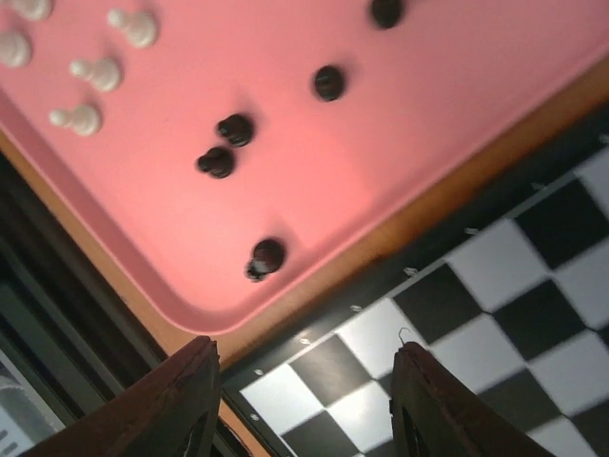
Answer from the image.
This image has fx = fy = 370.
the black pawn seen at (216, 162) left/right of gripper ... left
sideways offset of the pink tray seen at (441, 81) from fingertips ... right: 5.8 cm
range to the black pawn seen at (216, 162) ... 17.5 cm
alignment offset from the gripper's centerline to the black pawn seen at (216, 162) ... left: 4.4 cm, up: 2.4 cm
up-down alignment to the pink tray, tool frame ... up: 5.9 cm
